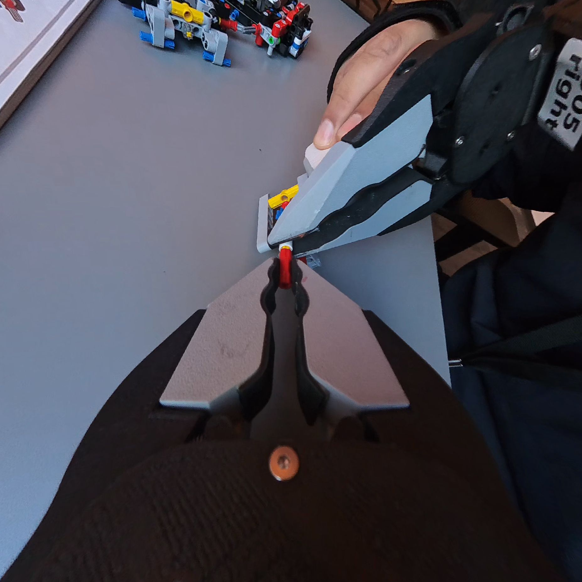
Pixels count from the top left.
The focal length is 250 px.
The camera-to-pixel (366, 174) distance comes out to 130 millimeters.
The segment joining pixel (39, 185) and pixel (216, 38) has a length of 183 millimeters.
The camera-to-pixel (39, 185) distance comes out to 130 millimeters.
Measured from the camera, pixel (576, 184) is 243 millimeters away.
